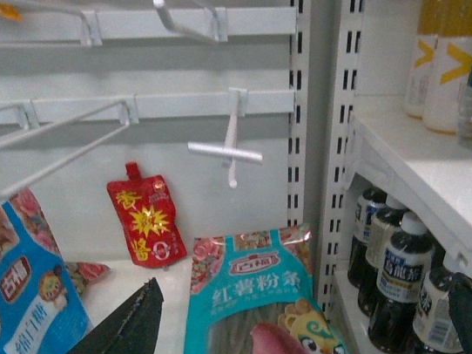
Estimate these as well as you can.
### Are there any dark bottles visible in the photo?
Yes, there are.

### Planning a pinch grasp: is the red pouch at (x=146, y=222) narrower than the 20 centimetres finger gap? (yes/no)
Yes

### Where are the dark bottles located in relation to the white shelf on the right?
The dark bottles are beneath the white shelf on the right.

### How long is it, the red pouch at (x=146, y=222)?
About 18.0 centimetres

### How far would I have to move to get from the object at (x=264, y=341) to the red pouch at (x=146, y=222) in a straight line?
About 28.8 centimetres

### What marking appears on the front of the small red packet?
The small red packet is marked with yellow, flower-like or starburst shapes.

